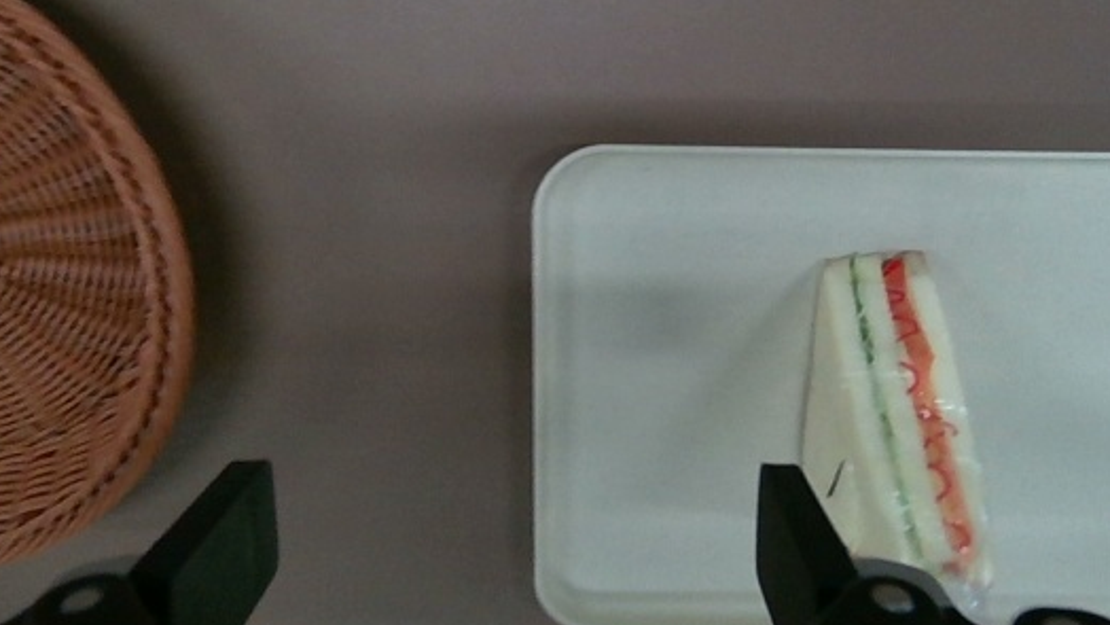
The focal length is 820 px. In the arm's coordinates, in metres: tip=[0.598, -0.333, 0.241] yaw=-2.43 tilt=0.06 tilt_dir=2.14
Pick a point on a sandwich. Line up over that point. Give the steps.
Sandwich: pixel (897, 412)
Where the gripper would land: (559, 208)
Gap right in the picture ~ 0.144 m
Gap up in the picture ~ -0.078 m
Picture right, in the arm's axes = (cos(yaw), sin(yaw)) = (cos(-2.43), sin(-2.43)) = (-0.757, -0.653)
Picture up, in the arm's axes = (-sin(yaw), cos(yaw)) = (0.653, -0.757)
Move = gap right * picture right + gap up * picture up = 0.144 * (-0.757, -0.653) + (-0.078) * (0.653, -0.757) = (-0.160, -0.035) m
Target = tip + move = (0.598, -0.333) + (-0.160, -0.035) = (0.438, -0.368) m
Distance to move = sqrt((-0.160)**2 + (-0.035)**2) = 0.164 m
Already lined up (within 0.02 m)? 0.164 >= 0.02, so no
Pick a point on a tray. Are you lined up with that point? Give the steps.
Tray: pixel (666, 369)
Where the gripper would land: (559, 208)
Gap right in the picture ~ 0.052 m
Gap up in the picture ~ -0.084 m
Picture right, in the arm's axes = (cos(yaw), sin(yaw)) = (cos(-2.43), sin(-2.43)) = (-0.757, -0.653)
Picture up, in the arm's axes = (-sin(yaw), cos(yaw)) = (0.653, -0.757)
Move = gap right * picture right + gap up * picture up = 0.052 * (-0.757, -0.653) + (-0.084) * (0.653, -0.757) = (-0.094, 0.030) m
Target = tip + move = (0.598, -0.333) + (-0.094, 0.030) = (0.504, -0.303) m
Distance to move = sqrt((-0.094)**2 + 0.030**2) = 0.099 m
Lined up (within 0.02 m)? 0.099 >= 0.02, so no
